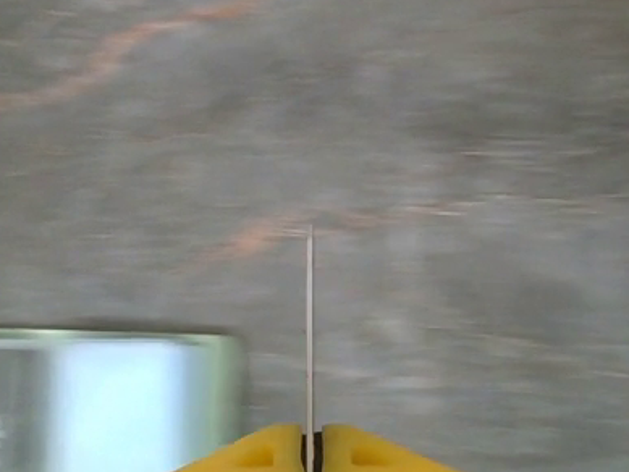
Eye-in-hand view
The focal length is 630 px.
depth at pixel column 421, row 147 - 234 mm.
relative depth pixel column 623, row 311 wrt pixel column 422, row 471 - 131 mm.
viewer distance to pixel column 432, row 391 - 223 mm.
depth at pixel column 442, row 230 - 228 mm.
pixel column 50, row 4 range from camera - 300 mm.
viewer distance to pixel column 188, row 67 - 271 mm.
